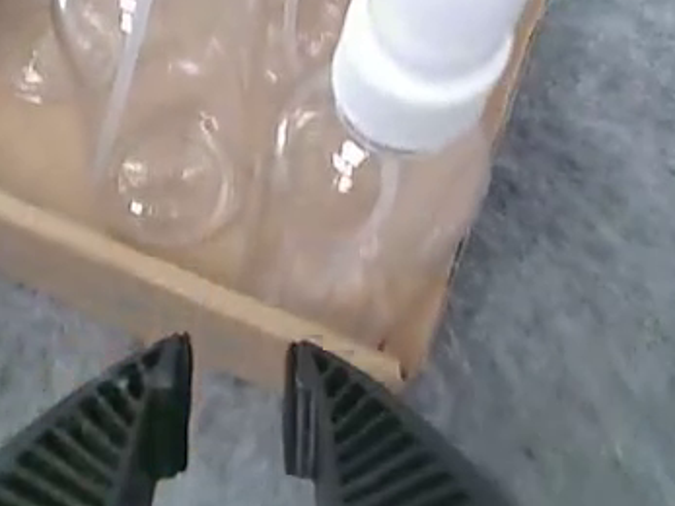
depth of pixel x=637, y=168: 29 cm
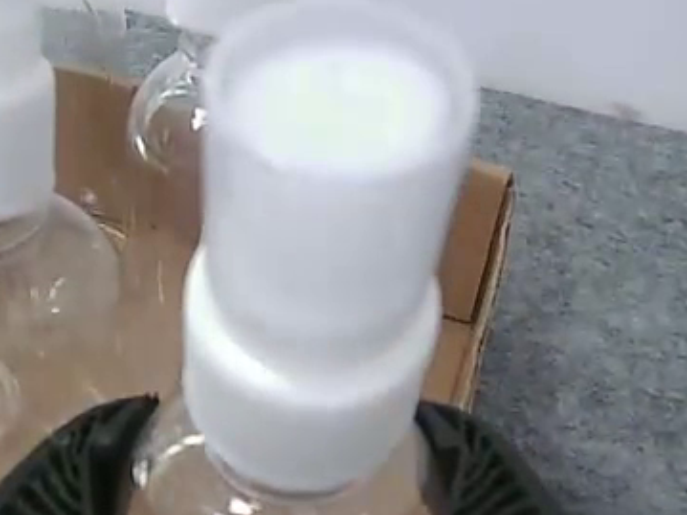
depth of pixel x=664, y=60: 38 cm
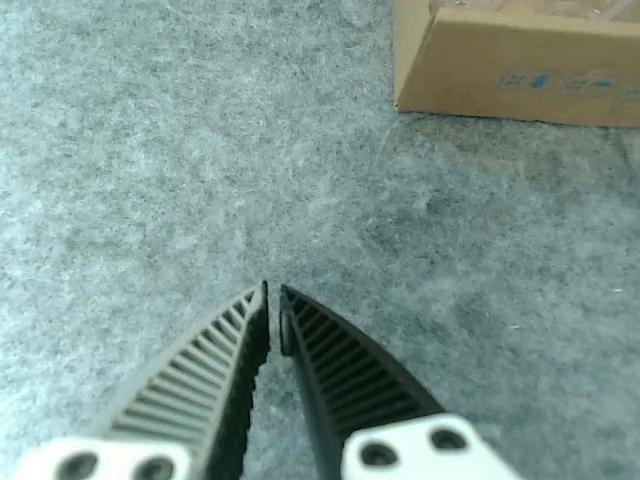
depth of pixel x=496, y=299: 19 cm
